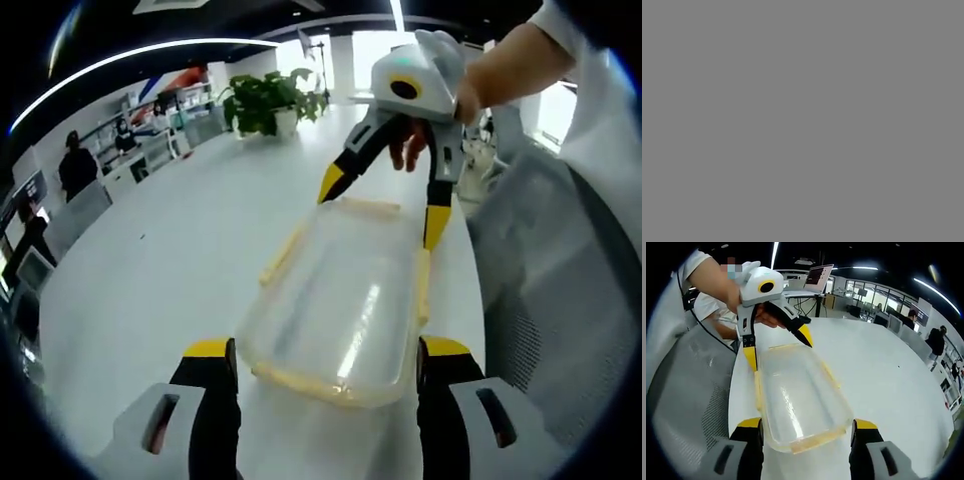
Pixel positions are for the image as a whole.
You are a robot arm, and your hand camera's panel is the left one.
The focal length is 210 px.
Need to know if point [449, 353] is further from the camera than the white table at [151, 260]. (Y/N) N
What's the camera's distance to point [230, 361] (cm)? about 8.0cm
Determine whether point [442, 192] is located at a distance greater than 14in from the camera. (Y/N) N
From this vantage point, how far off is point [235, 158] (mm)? about 611mm
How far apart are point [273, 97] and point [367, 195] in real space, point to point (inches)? about 19.7in
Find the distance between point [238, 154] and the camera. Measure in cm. about 64.2cm
